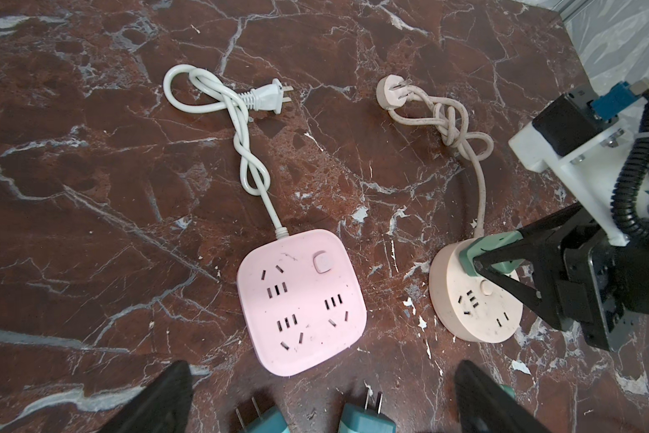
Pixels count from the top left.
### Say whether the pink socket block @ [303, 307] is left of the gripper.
yes

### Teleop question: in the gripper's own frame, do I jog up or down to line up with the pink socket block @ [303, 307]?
down

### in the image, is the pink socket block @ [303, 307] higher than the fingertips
yes

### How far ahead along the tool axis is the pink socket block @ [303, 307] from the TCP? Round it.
approximately 11 centimetres

